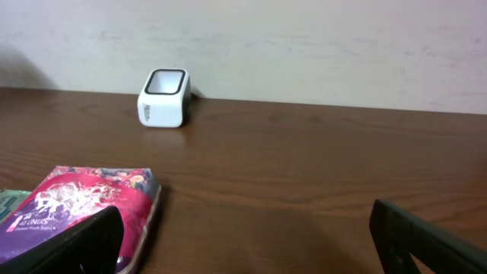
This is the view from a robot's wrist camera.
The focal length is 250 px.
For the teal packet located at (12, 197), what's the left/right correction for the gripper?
left by 26.3 centimeters
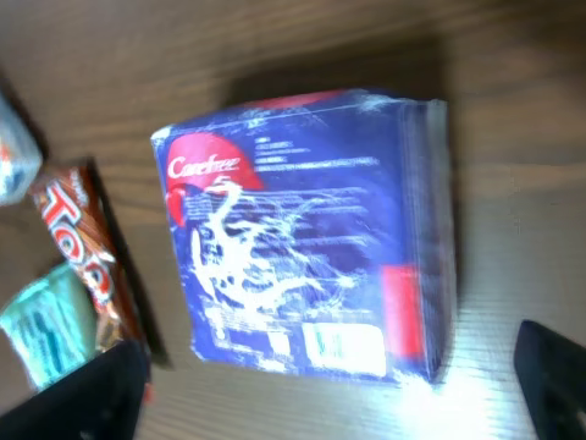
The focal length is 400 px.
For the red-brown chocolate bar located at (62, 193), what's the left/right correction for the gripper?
left by 18.0 centimeters
